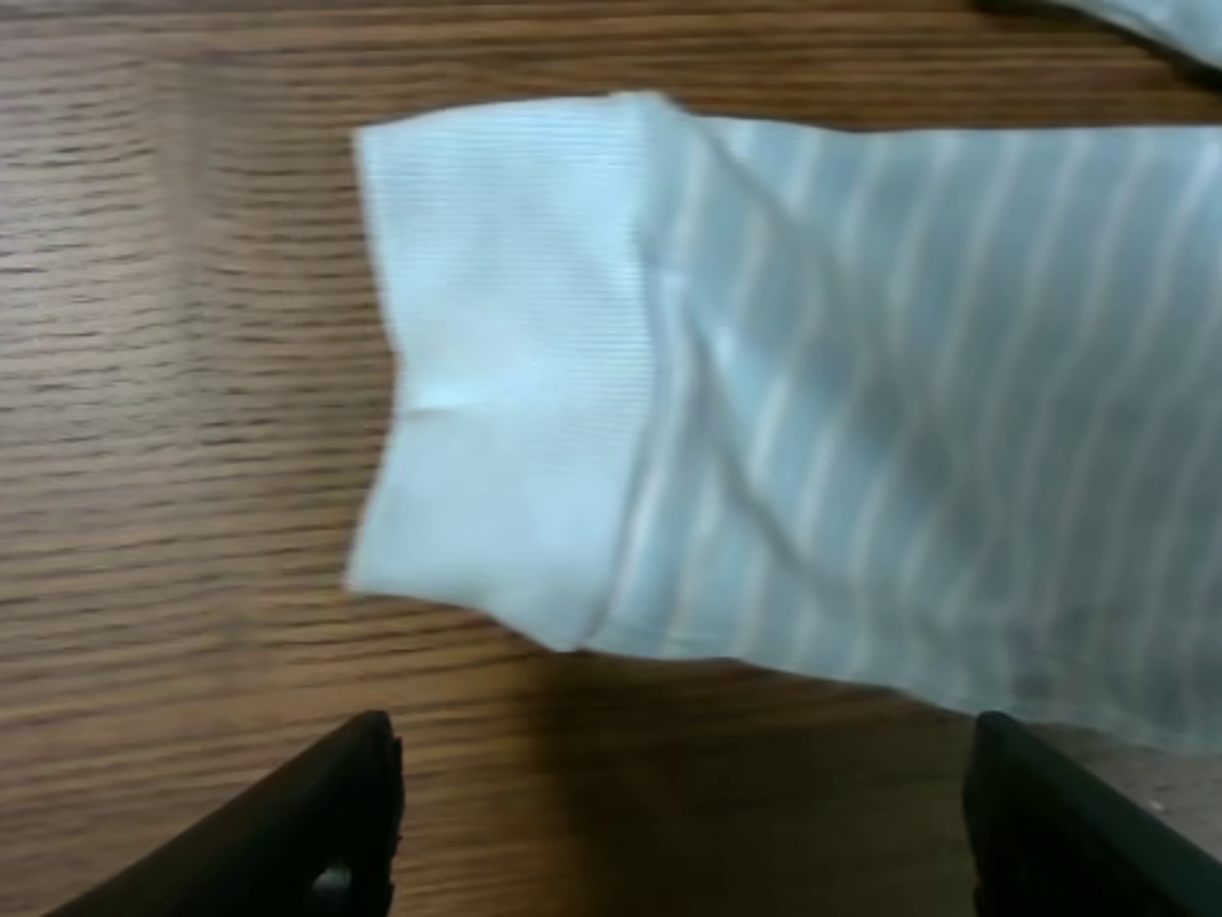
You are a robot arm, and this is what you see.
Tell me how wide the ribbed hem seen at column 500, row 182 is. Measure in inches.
1.3 in wide.
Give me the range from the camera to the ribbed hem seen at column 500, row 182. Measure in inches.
Depth: 4.0 in.
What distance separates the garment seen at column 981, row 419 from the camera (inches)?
I'd say 5.2 in.
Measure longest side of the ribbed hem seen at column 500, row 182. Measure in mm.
Roughly 65 mm.
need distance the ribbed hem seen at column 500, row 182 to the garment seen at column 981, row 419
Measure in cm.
About 8.2 cm, straight-line.
